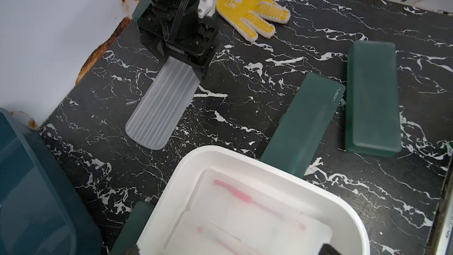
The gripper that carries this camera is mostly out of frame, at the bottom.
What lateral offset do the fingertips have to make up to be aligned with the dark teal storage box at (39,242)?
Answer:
337 mm left
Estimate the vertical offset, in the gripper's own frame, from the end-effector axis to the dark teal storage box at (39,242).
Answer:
193 mm down
